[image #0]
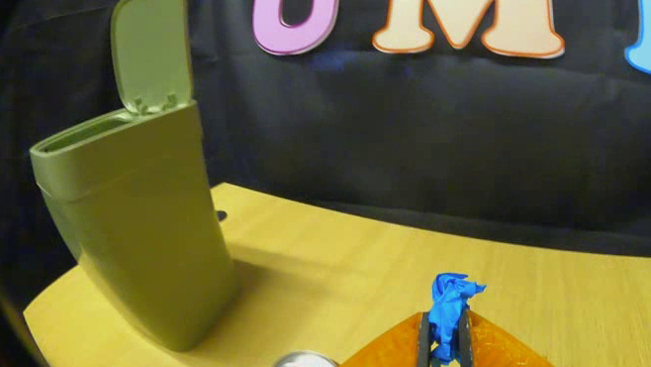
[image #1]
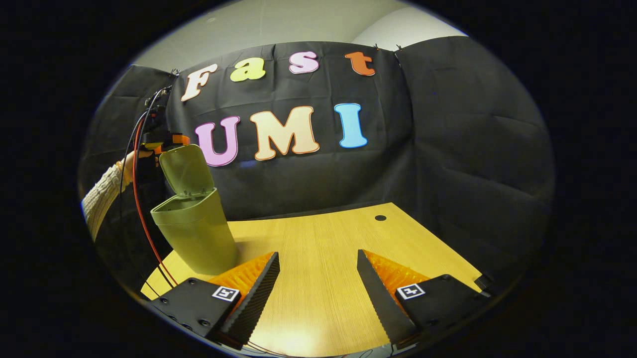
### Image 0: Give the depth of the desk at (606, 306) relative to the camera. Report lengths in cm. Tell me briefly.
Estimated at 26.4 centimeters.

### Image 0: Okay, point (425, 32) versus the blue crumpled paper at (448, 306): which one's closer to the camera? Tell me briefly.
The blue crumpled paper at (448, 306) is closest.

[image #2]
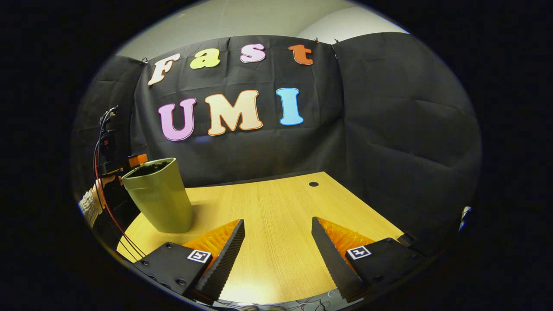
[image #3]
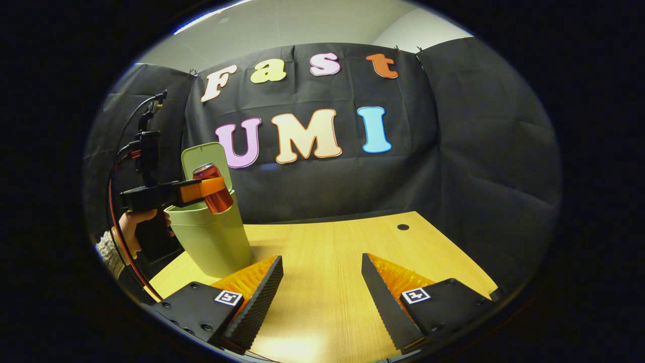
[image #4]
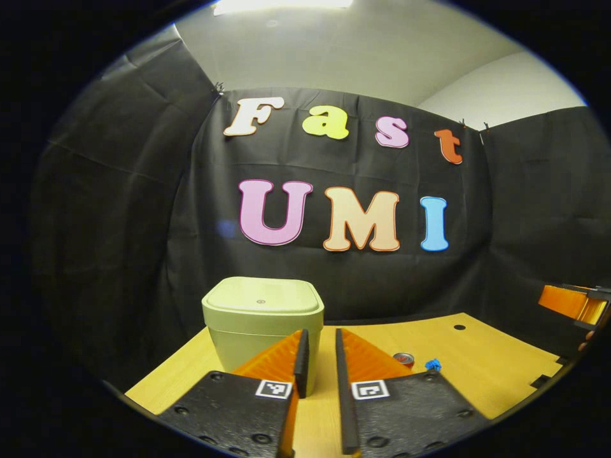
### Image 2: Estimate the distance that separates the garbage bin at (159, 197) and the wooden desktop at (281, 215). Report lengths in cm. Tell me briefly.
Best guess: 45.0 centimeters.

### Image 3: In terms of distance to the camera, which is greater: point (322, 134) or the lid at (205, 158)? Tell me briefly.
Point (322, 134) is further.

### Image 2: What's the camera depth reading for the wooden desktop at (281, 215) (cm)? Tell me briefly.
Looks like 53.1 centimeters.

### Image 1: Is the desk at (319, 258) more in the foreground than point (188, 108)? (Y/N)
Y

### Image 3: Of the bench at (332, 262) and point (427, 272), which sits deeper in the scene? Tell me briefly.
The bench at (332, 262).

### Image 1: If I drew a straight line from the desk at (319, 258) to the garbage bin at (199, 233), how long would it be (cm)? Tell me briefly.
roughly 37.9 centimeters

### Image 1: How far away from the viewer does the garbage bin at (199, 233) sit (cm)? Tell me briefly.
Roughly 33.9 centimeters from the viewpoint.

